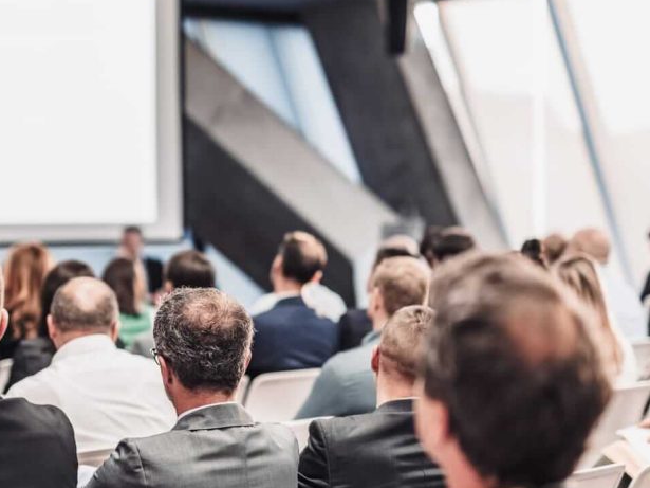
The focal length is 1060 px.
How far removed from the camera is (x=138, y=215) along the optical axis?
8333mm

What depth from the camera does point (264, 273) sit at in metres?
11.0

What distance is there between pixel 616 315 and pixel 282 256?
2133mm

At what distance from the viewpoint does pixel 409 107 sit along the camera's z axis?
10848 millimetres

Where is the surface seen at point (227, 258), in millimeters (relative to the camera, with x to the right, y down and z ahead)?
(-1030, 157, 11142)

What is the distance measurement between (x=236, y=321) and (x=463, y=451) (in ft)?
4.54

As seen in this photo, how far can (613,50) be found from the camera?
1028 cm

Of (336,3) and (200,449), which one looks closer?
(200,449)

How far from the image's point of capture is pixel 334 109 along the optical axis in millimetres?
12107

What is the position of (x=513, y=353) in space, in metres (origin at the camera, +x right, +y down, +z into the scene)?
(0.18, 0.10, 1.01)

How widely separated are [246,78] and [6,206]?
493cm

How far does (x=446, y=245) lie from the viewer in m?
5.89

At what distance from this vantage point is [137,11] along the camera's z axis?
819cm

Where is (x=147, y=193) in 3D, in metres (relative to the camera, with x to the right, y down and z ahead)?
(-1.42, -0.41, 8.38)

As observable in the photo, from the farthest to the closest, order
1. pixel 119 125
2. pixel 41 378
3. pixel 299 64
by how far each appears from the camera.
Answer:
1. pixel 299 64
2. pixel 119 125
3. pixel 41 378

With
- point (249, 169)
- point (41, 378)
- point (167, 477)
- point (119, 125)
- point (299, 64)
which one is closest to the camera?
point (167, 477)

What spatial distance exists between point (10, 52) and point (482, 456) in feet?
23.5

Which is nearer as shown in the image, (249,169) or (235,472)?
(235,472)

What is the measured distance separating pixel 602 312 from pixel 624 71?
6.69m

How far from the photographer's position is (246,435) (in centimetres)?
231

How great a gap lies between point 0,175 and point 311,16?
15.9 ft

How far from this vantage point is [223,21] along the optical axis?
38.4 feet

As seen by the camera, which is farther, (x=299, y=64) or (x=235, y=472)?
(x=299, y=64)
